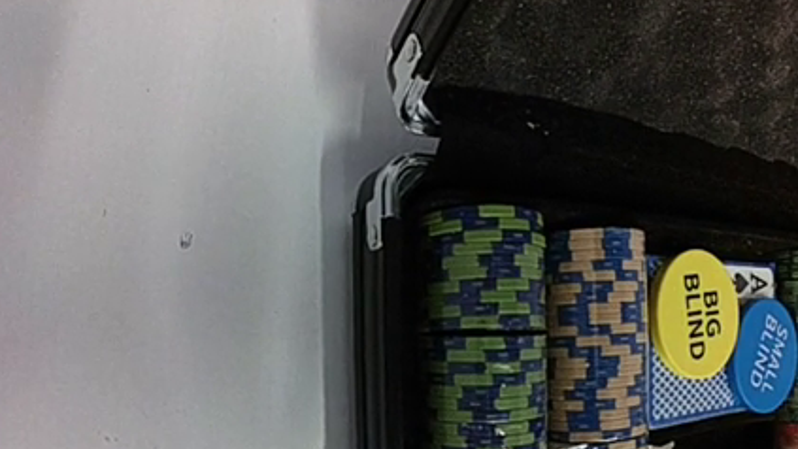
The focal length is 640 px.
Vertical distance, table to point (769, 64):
76 mm
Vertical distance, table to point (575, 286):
40 mm
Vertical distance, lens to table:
193 mm
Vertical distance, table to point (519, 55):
52 mm
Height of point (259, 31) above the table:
0 mm
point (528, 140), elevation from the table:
43 mm
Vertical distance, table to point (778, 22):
90 mm
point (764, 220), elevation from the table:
38 mm
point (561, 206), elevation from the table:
41 mm
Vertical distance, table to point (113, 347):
0 mm
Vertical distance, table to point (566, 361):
37 mm
